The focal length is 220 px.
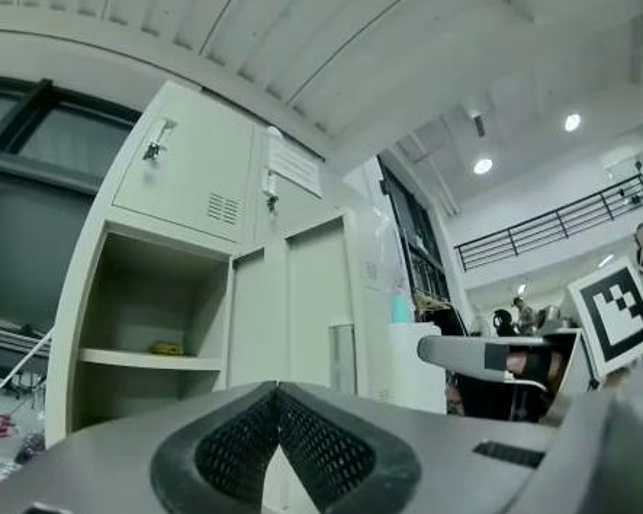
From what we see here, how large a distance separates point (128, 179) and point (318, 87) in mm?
1678

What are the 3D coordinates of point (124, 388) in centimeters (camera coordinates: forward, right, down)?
(40.9, -55.9, 38.2)

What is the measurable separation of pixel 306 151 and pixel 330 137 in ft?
1.02

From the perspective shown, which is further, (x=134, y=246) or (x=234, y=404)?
(x=134, y=246)

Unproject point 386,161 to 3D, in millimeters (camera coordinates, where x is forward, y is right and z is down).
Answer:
(4802, 1499, -2126)

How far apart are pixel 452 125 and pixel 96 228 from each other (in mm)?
5938

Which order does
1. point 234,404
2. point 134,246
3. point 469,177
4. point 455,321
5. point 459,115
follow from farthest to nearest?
point 469,177 > point 459,115 > point 455,321 > point 134,246 > point 234,404

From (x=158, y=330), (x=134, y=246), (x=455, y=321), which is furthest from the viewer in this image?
(x=455, y=321)

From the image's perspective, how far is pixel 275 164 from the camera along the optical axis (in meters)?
0.62

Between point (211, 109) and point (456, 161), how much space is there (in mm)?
6384

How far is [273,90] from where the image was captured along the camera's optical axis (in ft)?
4.75

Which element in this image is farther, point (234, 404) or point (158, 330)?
point (158, 330)

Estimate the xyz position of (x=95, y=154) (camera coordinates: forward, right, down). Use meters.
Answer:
(0.808, -1.267, -0.645)

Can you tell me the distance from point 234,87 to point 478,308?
705.4cm

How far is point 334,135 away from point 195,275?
6.036 ft

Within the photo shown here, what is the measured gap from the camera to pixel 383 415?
0.07 m

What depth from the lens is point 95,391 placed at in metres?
0.34

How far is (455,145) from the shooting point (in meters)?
4.79

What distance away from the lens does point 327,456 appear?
0.07m

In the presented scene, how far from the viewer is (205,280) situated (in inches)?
21.52

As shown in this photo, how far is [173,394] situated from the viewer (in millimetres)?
512

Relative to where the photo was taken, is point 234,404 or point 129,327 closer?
point 234,404

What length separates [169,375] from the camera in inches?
20.69
